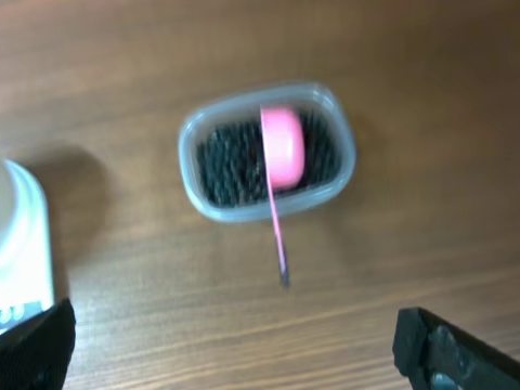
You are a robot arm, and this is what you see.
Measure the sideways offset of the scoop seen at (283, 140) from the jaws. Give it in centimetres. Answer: 3.5 cm to the right
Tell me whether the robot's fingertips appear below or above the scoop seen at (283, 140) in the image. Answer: below
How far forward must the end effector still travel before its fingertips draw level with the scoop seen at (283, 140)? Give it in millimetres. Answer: about 220 mm
